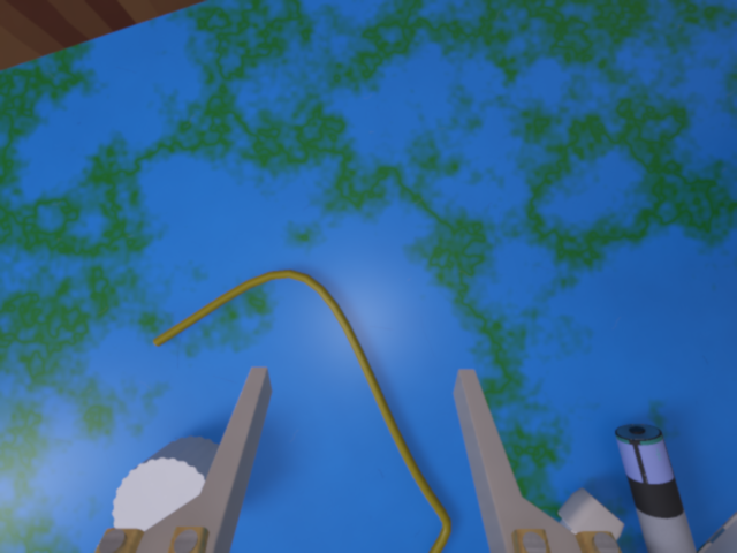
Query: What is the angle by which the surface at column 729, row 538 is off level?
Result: approximately 90 degrees
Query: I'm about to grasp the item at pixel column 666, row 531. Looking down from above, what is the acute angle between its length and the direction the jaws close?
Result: approximately 75 degrees
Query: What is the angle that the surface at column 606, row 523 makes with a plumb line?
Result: approximately 85 degrees
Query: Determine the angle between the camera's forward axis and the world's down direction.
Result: approximately 3 degrees
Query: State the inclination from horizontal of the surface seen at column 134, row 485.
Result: approximately 0 degrees
